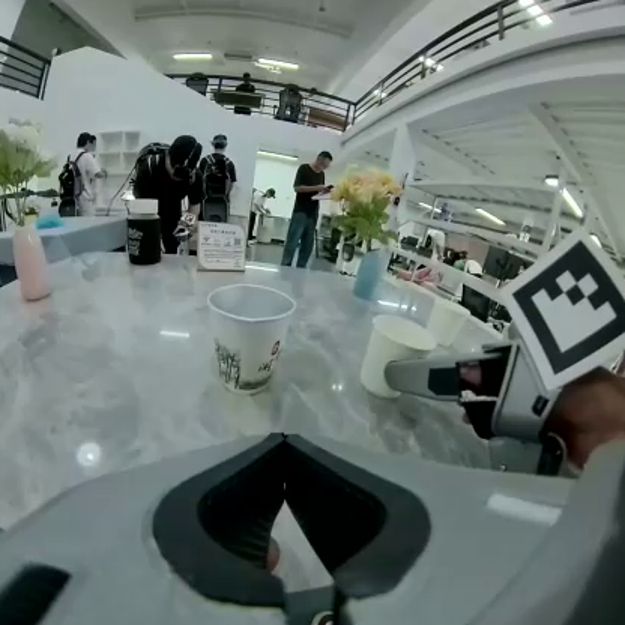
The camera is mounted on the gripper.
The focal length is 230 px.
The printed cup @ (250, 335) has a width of 6.1 cm.
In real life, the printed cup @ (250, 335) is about 9.9 cm long.
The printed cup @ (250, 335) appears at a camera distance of 17.1 cm.
